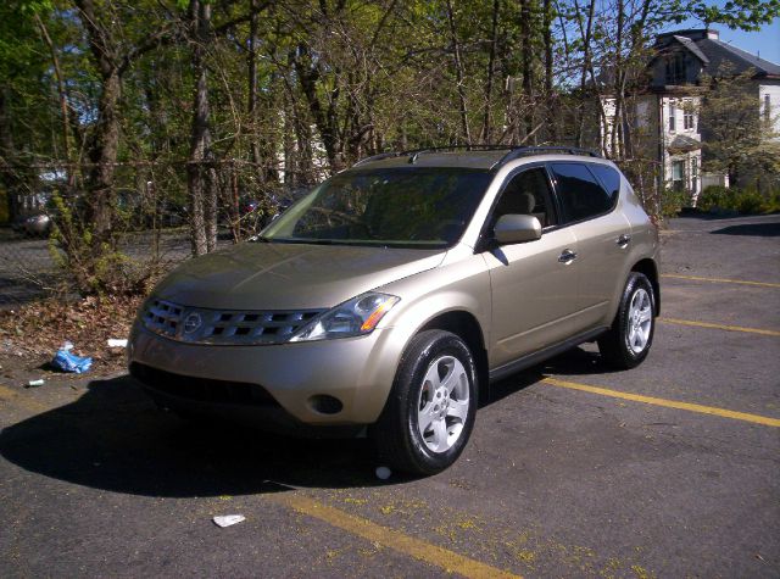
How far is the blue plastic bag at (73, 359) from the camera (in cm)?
660.9
